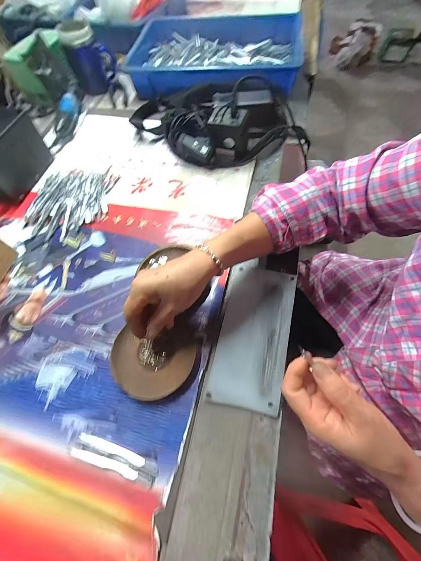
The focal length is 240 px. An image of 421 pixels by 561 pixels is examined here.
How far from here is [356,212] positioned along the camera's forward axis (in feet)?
0.945

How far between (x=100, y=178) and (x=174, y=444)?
0.497m

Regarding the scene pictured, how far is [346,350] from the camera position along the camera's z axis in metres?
0.385

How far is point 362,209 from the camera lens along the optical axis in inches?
11.14

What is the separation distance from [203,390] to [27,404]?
24.2 centimetres

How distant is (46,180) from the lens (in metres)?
0.518

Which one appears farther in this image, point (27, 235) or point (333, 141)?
point (333, 141)

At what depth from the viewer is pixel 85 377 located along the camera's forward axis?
33.3 cm

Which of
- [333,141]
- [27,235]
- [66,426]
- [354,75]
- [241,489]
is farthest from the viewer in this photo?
[354,75]

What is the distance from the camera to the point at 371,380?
338 millimetres

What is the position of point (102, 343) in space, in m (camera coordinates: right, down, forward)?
(-0.161, 0.094, 0.352)

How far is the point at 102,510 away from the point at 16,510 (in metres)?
0.099

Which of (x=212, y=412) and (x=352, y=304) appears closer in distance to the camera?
(x=212, y=412)

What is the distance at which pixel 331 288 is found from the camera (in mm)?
437

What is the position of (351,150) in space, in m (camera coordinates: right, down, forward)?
(0.918, -0.846, 1.540)

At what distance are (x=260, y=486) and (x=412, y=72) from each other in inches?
107.16

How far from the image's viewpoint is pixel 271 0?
3.145 ft

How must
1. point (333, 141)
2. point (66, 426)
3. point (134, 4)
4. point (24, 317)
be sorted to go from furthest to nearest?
point (333, 141) > point (134, 4) > point (24, 317) > point (66, 426)

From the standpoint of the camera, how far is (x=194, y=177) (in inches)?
19.44

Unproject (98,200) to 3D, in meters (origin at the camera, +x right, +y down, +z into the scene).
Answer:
(-0.219, -0.156, 0.465)

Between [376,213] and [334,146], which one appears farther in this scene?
[334,146]

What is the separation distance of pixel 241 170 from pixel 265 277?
0.830 ft

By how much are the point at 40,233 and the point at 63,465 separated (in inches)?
15.04
